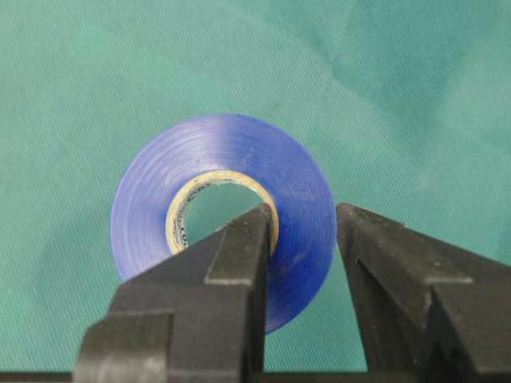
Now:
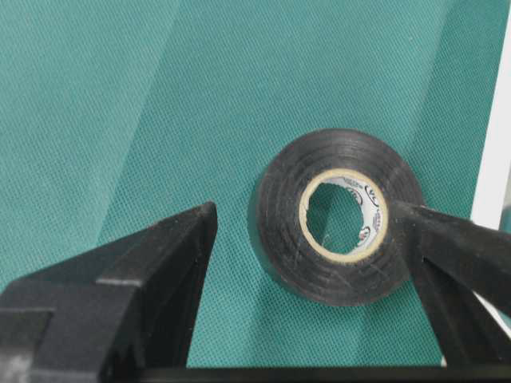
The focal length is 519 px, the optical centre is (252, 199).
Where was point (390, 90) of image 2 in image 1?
out of view
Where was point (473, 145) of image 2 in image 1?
out of view
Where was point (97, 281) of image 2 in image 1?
on the gripper
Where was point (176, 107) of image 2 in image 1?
out of view
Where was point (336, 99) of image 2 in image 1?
out of view
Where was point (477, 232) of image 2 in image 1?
on the gripper
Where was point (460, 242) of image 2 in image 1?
on the gripper
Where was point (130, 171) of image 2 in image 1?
out of view
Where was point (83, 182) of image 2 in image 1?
out of view
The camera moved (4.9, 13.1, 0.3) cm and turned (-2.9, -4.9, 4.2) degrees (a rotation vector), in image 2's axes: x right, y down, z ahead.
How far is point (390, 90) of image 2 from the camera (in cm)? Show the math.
Match in image 1: out of view, so can't triangulate
Estimated depth ≈ 23.7 cm
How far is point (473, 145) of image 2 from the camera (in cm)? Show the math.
Match in image 1: out of view, so can't triangulate
Estimated depth ≈ 24.0 cm
